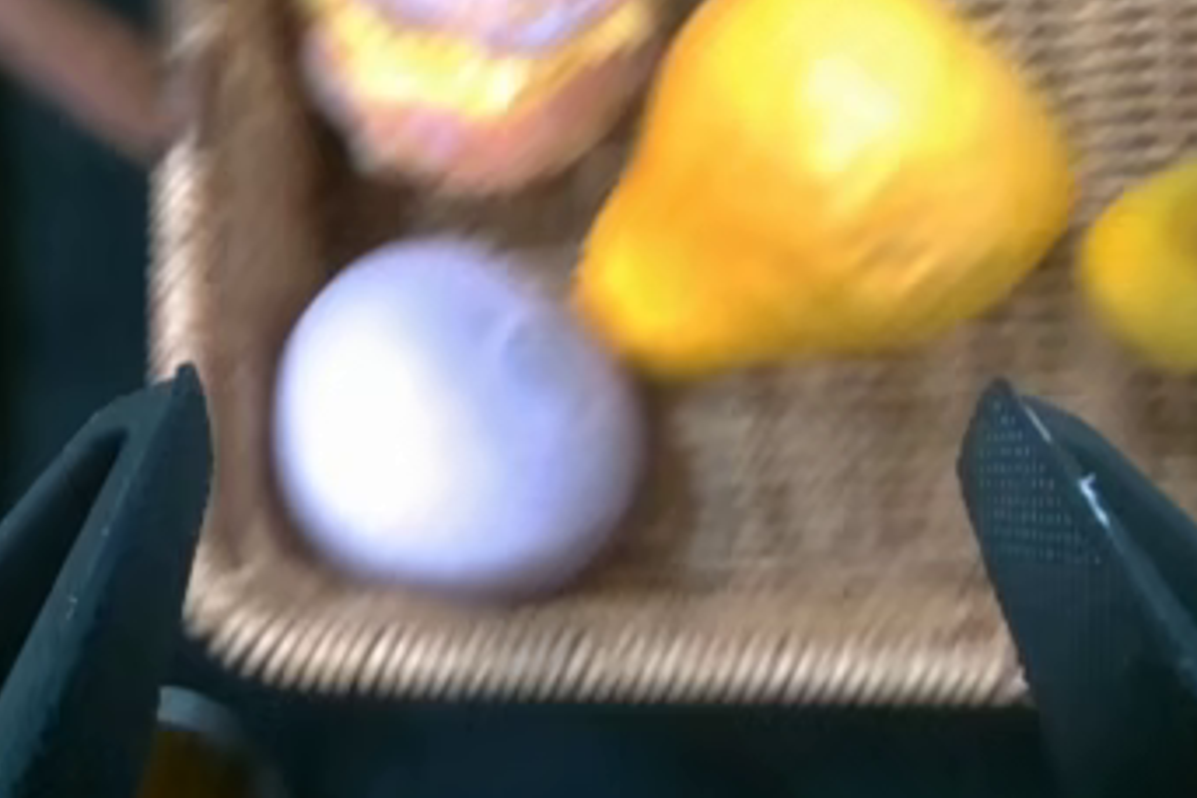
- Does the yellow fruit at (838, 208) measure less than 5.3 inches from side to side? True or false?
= True
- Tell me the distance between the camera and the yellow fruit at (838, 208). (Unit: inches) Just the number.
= 7
